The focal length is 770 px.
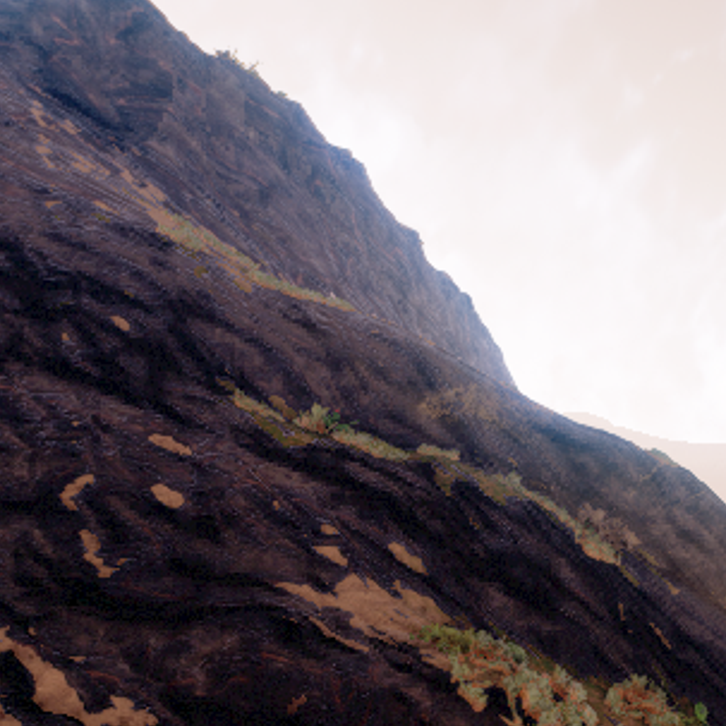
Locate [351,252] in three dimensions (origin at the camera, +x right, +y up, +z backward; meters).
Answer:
(-0.21, 4.47, -35.39)

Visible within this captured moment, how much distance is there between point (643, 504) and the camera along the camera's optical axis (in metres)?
14.6

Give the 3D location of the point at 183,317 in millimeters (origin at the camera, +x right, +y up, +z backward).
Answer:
(-2743, 590, -13492)

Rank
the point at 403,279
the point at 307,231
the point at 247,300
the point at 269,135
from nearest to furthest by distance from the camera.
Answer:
the point at 247,300 → the point at 307,231 → the point at 269,135 → the point at 403,279

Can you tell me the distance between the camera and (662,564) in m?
13.0

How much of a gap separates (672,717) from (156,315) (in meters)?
9.74

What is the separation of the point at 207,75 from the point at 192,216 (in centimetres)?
1350

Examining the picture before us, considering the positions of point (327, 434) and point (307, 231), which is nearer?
point (327, 434)

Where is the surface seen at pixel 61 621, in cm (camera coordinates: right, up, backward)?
(-225, -200, -610)

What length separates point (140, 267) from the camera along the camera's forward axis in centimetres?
1472

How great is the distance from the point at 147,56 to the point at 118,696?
32118 mm

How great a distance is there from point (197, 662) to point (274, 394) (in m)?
7.18

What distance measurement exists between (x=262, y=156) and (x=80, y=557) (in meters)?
29.4

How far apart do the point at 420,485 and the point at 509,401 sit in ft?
20.5

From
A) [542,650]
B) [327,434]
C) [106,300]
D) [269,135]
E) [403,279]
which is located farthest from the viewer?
[403,279]

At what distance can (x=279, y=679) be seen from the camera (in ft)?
18.2

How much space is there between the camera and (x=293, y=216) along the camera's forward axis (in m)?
33.5

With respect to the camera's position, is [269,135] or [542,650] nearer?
[542,650]

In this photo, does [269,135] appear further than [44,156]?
Yes

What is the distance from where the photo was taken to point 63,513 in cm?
763

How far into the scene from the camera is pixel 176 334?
12858 millimetres

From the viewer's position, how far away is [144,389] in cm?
1091

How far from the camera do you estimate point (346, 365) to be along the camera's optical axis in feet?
47.6
